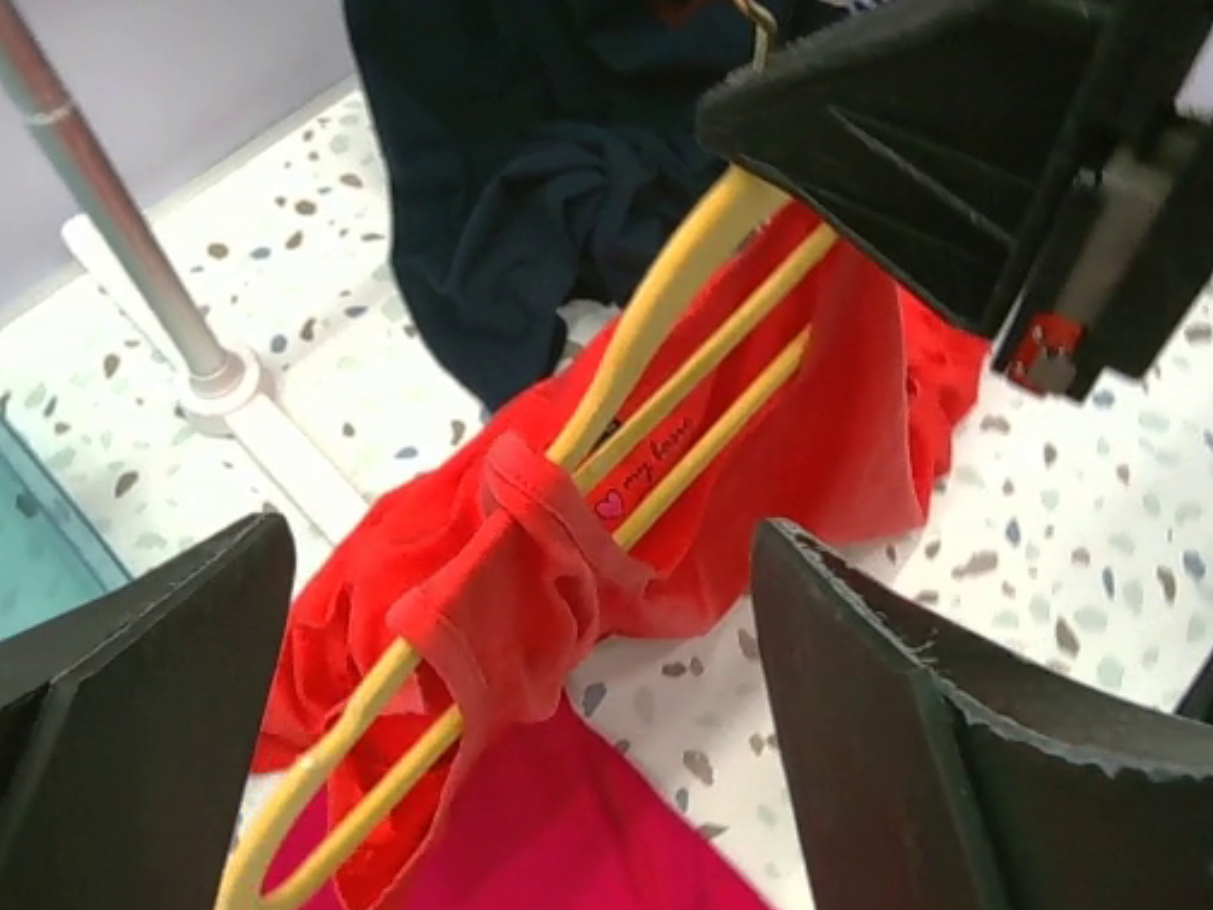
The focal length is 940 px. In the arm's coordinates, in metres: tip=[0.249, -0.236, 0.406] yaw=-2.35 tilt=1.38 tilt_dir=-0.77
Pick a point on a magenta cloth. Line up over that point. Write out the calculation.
Magenta cloth: pixel (559, 851)
Spot straight below the gripper: (588, 804)
Offset right in the picture ≈ -0.015 m
Offset up in the picture ≈ -0.022 m
Picture right, in the arm's axes = (cos(yaw), sin(yaw)) = (cos(-2.35), sin(-2.35)) = (-0.703, -0.711)
Picture up, in the arm's axes = (-sin(yaw), cos(yaw)) = (0.711, -0.703)
Move = offset right × picture right + offset up × picture up = -0.015 × (-0.703, -0.711) + (-0.022) × (0.711, -0.703) = (-0.005, 0.026) m
New position = tip + move = (0.249, -0.236) + (-0.005, 0.026) = (0.244, -0.210) m
Distance to move = √((-0.005)² + 0.026²) = 0.026 m
Lined up already (within 0.02 m)? 0.026 ≥ 0.02, so no
